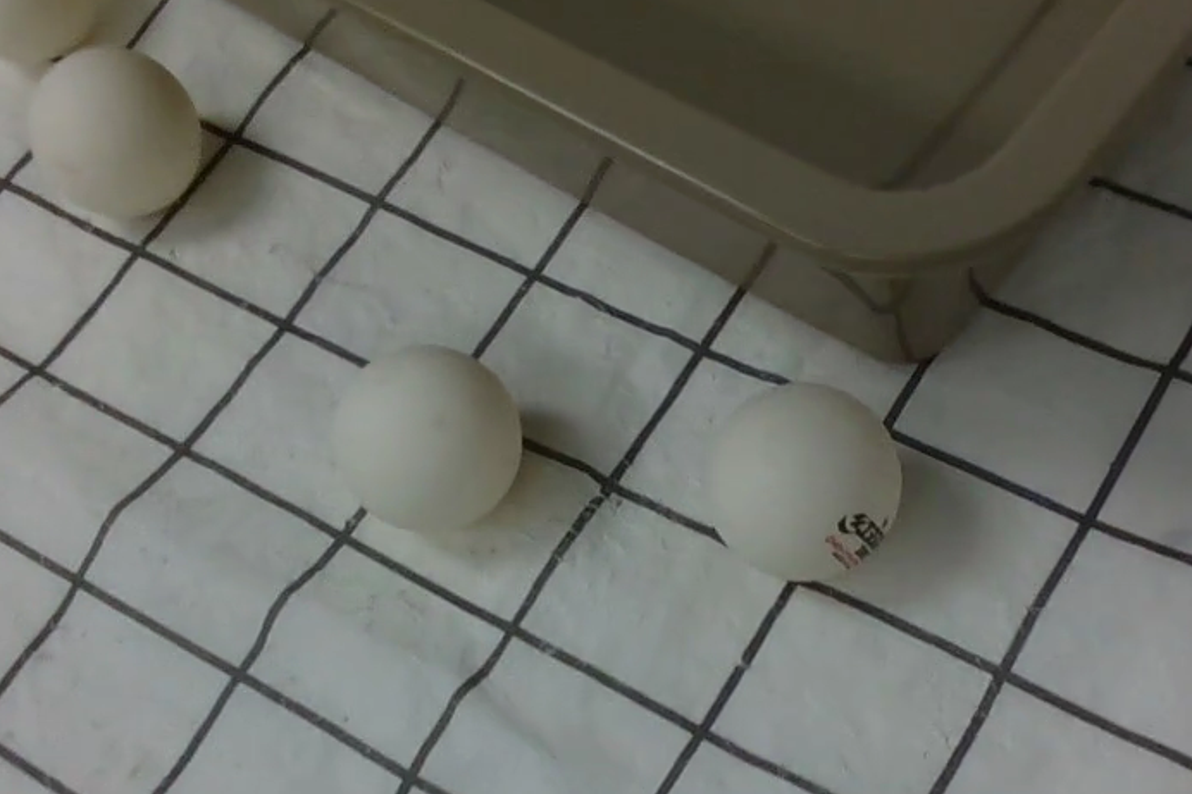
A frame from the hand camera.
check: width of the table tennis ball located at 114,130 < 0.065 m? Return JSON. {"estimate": true}
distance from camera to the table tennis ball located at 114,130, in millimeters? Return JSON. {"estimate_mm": 379}
